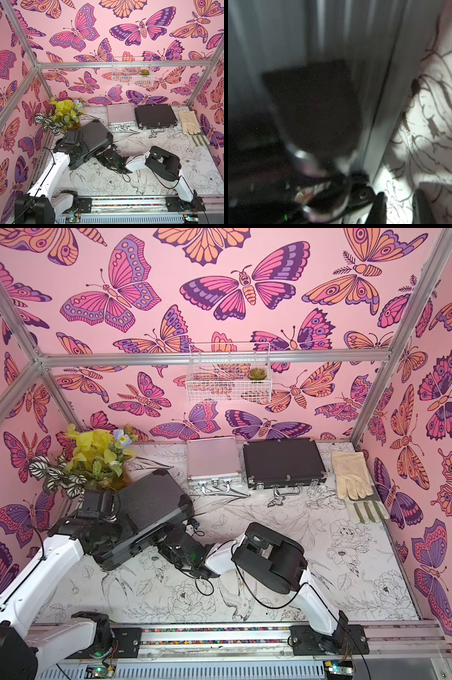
### 0.04 m — is the spot at pixel column 421, row 110 closer than that to the camera?
No.

### In three-dimensional space, how far apart are the spot at pixel column 415, row 173 and the spot at pixel column 415, row 165?
It's about 0.004 m.

### need distance the spot at pixel column 426, row 205 to the spot at pixel column 436, row 215
About 0.010 m.

### Out of the spot at pixel column 415, row 165 and the spot at pixel column 394, row 215, which one is the farther away?
The spot at pixel column 394, row 215.

### What's the camera depth reading for the spot at pixel column 427, row 125?
It's 0.078 m away.

### Estimate depth: the spot at pixel column 415, row 173.
The camera is 0.095 m from the spot at pixel column 415, row 173.

### distance from the spot at pixel column 421, row 110 to the spot at pixel column 427, row 125?
Best guess: 0.006 m.

